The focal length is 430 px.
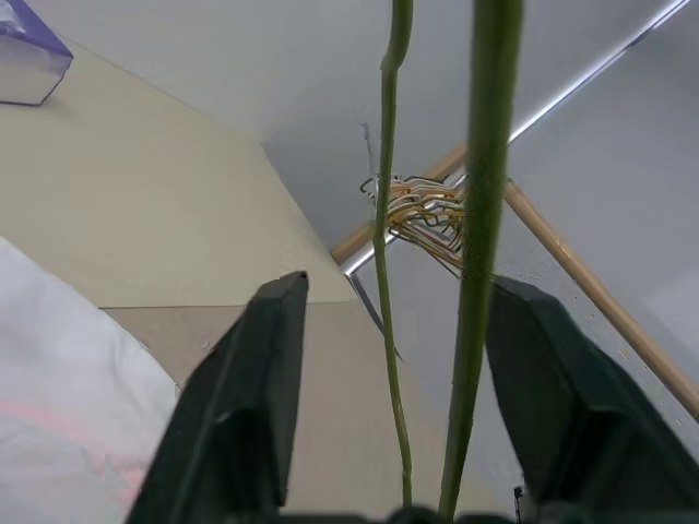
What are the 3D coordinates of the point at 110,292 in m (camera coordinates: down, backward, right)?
(0.023, -0.324, -0.182)

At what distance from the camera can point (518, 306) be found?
7.9 cm

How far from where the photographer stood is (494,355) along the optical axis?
8.7 centimetres

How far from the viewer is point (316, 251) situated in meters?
0.778

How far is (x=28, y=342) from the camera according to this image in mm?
237

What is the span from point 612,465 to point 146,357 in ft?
0.929

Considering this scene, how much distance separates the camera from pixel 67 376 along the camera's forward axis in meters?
0.239

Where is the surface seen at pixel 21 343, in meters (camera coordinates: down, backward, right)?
(0.045, -0.233, -0.181)

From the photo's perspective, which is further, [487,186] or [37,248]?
[37,248]

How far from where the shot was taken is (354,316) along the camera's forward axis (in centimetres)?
71.3

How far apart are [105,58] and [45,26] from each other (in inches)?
9.03

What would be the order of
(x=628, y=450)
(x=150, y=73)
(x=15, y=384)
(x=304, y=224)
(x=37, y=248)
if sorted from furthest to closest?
(x=304, y=224)
(x=150, y=73)
(x=37, y=248)
(x=15, y=384)
(x=628, y=450)

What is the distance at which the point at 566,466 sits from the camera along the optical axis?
0.224 ft

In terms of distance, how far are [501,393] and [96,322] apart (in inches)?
10.79

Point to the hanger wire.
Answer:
(435,214)

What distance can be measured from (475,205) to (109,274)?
0.342 metres

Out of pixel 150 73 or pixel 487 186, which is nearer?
pixel 487 186

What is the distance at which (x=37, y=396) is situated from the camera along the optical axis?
21.8cm
